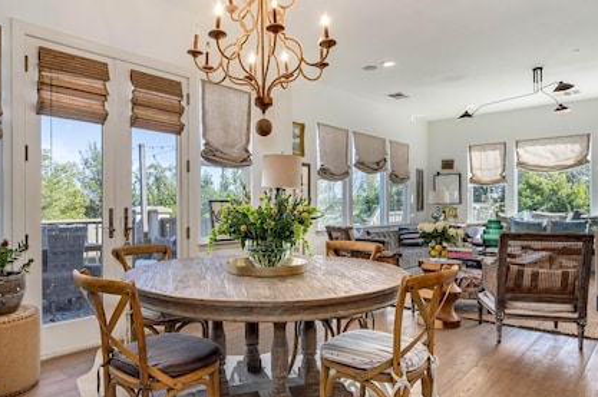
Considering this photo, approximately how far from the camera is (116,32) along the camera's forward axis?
3416mm

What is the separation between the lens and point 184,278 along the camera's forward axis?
79.1 inches

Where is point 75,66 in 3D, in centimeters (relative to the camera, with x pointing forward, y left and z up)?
(310, 166, 98)

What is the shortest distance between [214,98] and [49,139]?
168 cm

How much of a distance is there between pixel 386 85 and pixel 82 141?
4.64m

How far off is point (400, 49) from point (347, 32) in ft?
2.80

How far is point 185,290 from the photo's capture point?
69.5 inches

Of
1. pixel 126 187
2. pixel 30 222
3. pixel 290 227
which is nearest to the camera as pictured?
pixel 290 227

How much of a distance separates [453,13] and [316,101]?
2.46m

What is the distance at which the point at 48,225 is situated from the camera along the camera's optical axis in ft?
9.86

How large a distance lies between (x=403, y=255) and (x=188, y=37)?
406 centimetres

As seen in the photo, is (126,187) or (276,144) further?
(276,144)

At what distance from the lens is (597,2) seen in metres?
4.03

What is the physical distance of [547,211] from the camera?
7960 millimetres

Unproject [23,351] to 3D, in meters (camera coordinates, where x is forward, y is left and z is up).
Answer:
(2.43, 1.64, -0.91)

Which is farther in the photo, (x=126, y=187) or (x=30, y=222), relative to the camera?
(x=126, y=187)

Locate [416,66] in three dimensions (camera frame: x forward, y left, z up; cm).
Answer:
(574, -148, 168)

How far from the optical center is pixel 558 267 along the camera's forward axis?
11.7 ft

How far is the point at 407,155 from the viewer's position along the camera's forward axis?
838 cm

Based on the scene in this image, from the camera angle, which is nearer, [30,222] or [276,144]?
[30,222]

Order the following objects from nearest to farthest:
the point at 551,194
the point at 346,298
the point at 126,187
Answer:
the point at 346,298 → the point at 126,187 → the point at 551,194

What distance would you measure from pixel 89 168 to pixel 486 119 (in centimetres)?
747

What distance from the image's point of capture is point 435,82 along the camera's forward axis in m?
6.47
